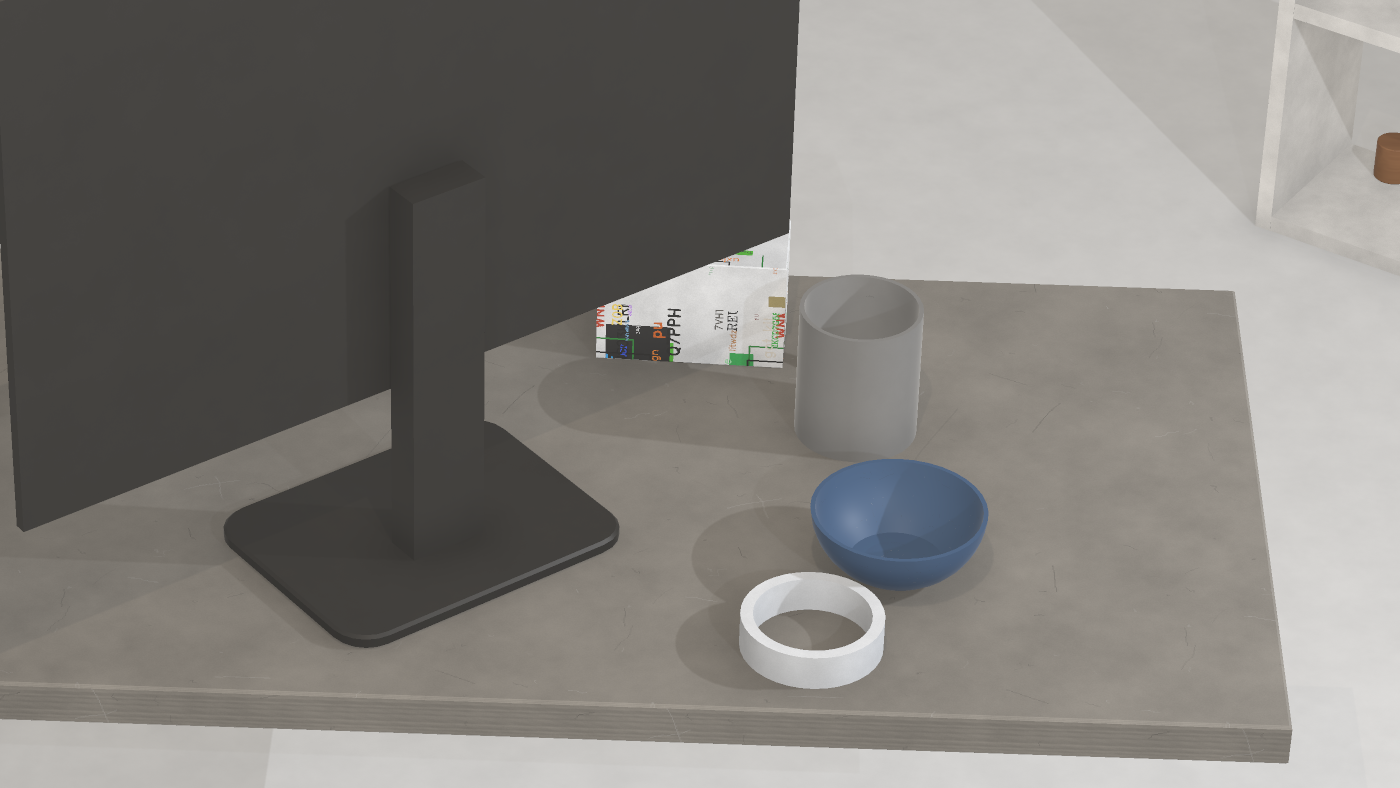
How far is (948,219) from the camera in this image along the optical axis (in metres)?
4.850

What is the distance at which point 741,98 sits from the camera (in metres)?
3.226

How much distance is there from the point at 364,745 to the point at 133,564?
3.124 ft

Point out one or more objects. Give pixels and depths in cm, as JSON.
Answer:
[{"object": "monitor", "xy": [359, 253], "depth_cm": 307.5}]

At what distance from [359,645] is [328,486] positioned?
0.547 feet

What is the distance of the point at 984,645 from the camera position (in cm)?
315.5

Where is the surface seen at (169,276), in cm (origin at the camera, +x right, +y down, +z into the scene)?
(-31.9, -7.1, 298.4)

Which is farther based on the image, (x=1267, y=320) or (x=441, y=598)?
(x=1267, y=320)

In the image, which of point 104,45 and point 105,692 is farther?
point 105,692

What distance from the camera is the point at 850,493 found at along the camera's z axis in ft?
10.635

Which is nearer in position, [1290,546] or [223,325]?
[223,325]

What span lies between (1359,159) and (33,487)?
2.230 meters

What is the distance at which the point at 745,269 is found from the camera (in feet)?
11.056

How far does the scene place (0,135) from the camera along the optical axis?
9.355ft

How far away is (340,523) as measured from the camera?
10.592ft

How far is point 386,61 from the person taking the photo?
301.4cm

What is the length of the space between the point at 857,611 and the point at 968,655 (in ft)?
0.253

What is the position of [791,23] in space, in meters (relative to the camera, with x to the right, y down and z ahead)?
(0.059, -0.241, 3.223)
